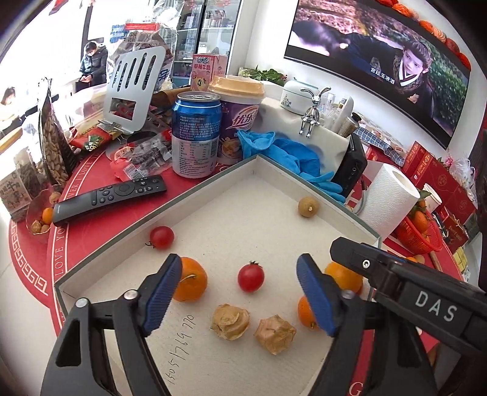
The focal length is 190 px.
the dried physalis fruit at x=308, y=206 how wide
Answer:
2.6 centimetres
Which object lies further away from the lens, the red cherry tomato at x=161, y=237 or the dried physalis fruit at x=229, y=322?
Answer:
the red cherry tomato
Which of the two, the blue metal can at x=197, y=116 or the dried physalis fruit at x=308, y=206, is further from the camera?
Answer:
the dried physalis fruit
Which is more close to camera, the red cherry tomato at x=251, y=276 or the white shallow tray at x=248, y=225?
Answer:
the red cherry tomato
